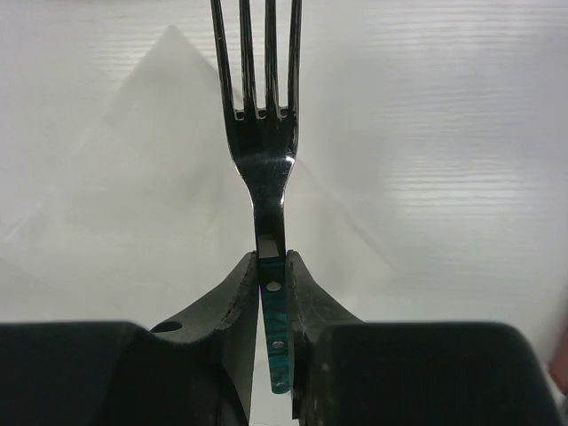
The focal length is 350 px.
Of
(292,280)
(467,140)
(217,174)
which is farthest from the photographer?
(217,174)

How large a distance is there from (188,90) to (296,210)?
0.09 meters

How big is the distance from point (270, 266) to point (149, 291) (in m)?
0.15

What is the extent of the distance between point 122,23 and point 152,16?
1.8 cm

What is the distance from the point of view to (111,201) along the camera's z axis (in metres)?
0.23

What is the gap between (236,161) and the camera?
0.396 feet

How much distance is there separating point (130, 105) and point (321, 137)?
0.11 m

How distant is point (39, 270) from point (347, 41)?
26.7cm

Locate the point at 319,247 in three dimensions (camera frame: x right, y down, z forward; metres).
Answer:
(0.022, 0.020, 0.225)

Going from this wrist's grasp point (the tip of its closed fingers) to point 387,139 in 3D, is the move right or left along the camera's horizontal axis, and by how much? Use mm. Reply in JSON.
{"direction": "right", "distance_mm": 62}

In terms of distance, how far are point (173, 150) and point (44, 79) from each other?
8.6 centimetres

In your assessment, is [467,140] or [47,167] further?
[47,167]

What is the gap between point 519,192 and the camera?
19.6 centimetres

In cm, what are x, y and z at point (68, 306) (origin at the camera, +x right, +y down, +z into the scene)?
(-17.1, 7.2, 27.3)

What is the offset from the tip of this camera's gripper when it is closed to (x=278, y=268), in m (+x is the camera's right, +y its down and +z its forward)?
(0.002, 0.002, -0.010)

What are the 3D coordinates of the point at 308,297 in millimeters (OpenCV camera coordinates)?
(6, 22, 94)

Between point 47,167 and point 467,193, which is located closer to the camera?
point 467,193

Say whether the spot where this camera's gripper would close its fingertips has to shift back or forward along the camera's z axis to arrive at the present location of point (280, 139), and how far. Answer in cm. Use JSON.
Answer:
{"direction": "back", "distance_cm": 3.2}

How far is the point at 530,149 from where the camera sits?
0.612ft

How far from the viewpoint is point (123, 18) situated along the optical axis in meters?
0.19

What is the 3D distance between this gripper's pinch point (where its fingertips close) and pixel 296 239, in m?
0.08

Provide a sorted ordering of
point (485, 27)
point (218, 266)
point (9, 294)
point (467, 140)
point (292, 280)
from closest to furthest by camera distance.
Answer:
1. point (292, 280)
2. point (485, 27)
3. point (467, 140)
4. point (218, 266)
5. point (9, 294)

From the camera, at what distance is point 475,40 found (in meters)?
0.17

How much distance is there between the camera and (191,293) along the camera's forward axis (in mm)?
252

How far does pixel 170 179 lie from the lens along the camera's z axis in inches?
8.64

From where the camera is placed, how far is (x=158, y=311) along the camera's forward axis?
262mm
